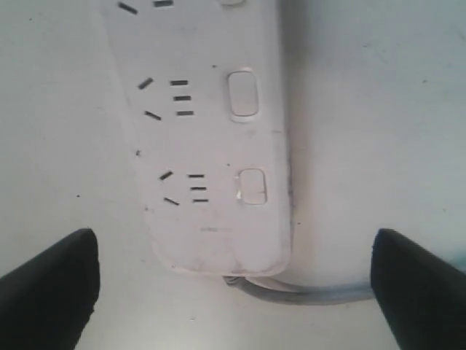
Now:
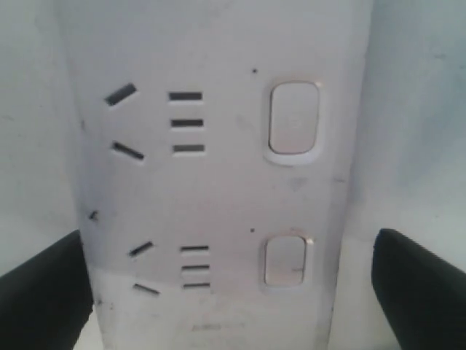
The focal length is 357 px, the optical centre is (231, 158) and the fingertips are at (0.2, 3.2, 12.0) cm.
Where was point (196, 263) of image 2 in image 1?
[198, 186]
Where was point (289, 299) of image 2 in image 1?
[259, 212]
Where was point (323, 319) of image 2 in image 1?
[284, 229]
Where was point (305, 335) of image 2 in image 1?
[274, 240]
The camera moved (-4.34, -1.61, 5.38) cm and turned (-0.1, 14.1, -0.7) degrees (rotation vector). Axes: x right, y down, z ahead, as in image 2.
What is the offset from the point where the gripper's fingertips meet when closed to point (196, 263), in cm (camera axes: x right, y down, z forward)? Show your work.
In image 1: (198, 186)
Lens distortion: small
With the camera's turn undone = (198, 186) rotated by (0.1, -14.1, 0.7) degrees = (105, 186)
Parallax in x = 105 − 196 = -91 px
Pixels from centre = 105 − 231 = -126 px
Depth = (focal length × move right − pixels from centre × move ahead) / parallax = (357 × (-4.34) − (-126) × 5.38) / (-91) = (-1549.38 − (-677.88)) / (-91) = -871.5 / (-91) = 9.6 cm
Right of the camera = (x − centre x) × depth / focal length = (196 − 231) × 9.6 / 357 = -0.9 cm
Down from the camera = (y − centre y) × depth / focal length = (263 − 158) × 9.6 / 357 = 2.8 cm
From the fingertips = (right, down, depth) − fingertips = (-0.9, 2.8, 9.6) − (0.2, 3.2, 12.0) = (-1.1, -0.4, -2.4) cm
Between the fingers? maybe
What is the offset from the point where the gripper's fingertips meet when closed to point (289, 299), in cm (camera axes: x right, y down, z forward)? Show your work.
In image 1: (259, 212)
Lens distortion: small
With the camera's turn undone = (259, 212) rotated by (0.1, -14.1, 0.7) degrees = (170, 212)
Parallax in x = 170 − 289 = -119 px
Pixels from centre = 170 − 231 = -61 px
Depth = (focal length × move right − pixels from centre × move ahead) / parallax = (357 × (-4.34) − (-61) × 5.38) / (-119) = (-1549.38 − (-328.18)) / (-119) = -1221.2 / (-119) = 10.3 cm
Right of the camera = (x − centre x) × depth / focal length = (289 − 231) × 10.3 / 357 = 1.7 cm
Down from the camera = (y − centre y) × depth / focal length = (299 − 158) × 10.3 / 357 = 4.1 cm
From the fingertips = (right, down, depth) − fingertips = (1.7, 4.1, 10.3) − (0.2, 3.2, 12.0) = (1.5, 0.9, -1.7) cm
Between the fingers? yes
